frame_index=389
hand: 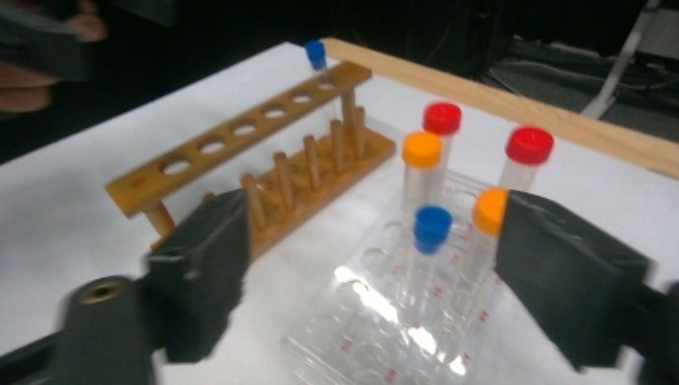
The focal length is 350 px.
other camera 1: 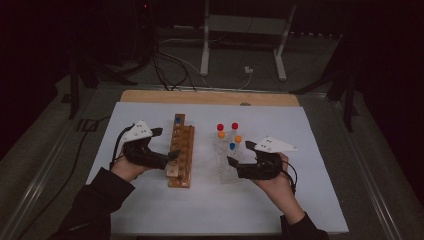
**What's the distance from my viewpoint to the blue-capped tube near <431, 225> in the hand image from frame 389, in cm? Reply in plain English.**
Depth: 15.3 centimetres.

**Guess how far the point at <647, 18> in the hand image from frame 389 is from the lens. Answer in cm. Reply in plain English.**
Its depth is about 121.3 centimetres.

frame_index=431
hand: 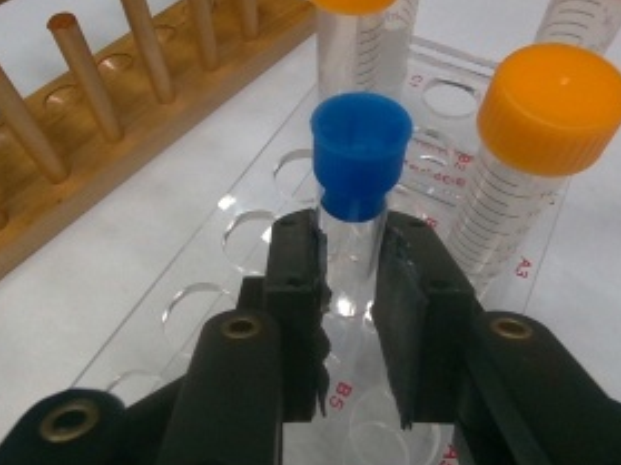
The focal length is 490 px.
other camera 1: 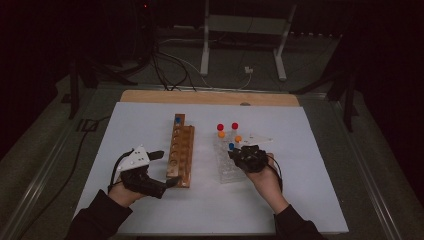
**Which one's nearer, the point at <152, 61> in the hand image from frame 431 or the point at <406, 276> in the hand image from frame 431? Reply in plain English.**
The point at <406, 276> in the hand image from frame 431, it seems.

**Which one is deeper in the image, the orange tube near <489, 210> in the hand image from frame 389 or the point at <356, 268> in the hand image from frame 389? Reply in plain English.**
The point at <356, 268> in the hand image from frame 389 is farther.

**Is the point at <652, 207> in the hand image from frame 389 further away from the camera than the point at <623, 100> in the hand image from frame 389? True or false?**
False.

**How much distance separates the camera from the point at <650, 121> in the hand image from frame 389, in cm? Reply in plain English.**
140.2 centimetres.

